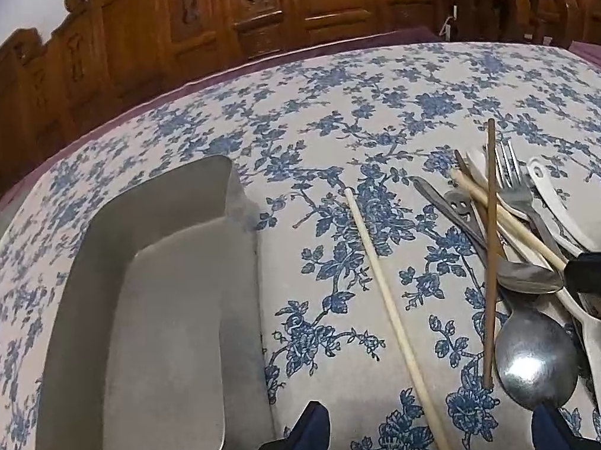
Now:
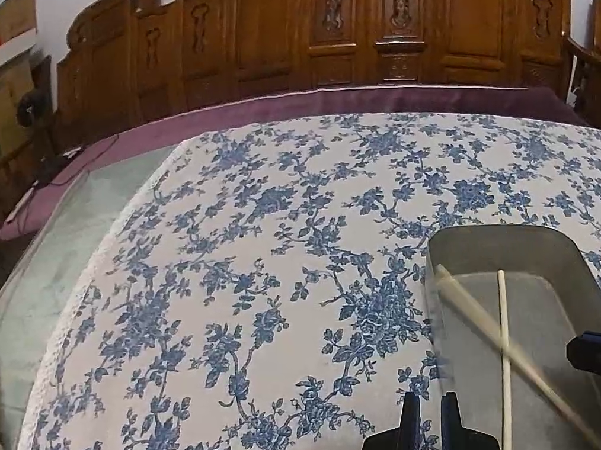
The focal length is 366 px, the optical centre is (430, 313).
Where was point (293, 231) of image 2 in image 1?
[69, 238]
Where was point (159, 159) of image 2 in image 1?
[24, 199]
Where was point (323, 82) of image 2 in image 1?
[194, 77]
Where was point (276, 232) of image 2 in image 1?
[59, 244]
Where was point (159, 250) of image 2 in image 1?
[2, 285]
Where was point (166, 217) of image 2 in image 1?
[12, 253]
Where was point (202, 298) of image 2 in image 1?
[12, 319]
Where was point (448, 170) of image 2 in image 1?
[214, 129]
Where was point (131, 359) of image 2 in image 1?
out of view
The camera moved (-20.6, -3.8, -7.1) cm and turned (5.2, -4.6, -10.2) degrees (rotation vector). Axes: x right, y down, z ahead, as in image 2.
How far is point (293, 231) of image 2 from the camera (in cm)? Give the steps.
In image 1: (69, 238)
Lens distortion: too large to triangulate
Depth ≈ 34.6 cm
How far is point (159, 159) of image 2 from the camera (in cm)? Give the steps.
In image 1: (24, 199)
Lens distortion: too large to triangulate
Depth ≈ 46.4 cm
